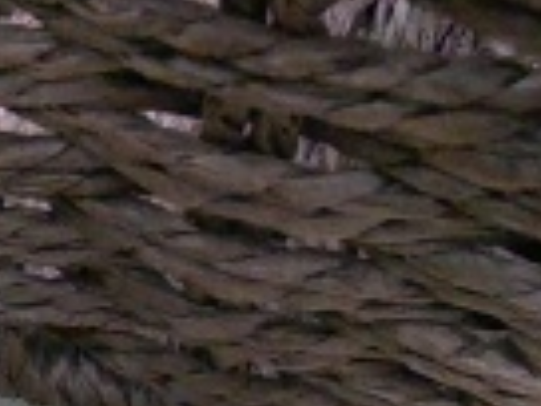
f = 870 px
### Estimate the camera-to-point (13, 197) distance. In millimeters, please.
86

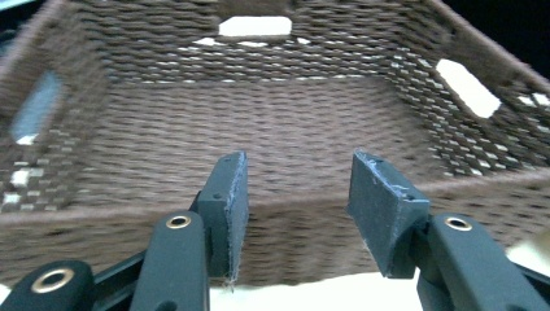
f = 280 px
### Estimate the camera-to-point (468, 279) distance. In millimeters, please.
51

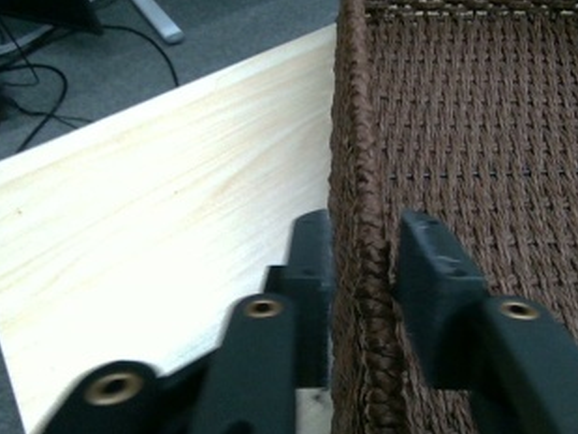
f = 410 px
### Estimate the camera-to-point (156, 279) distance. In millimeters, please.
244

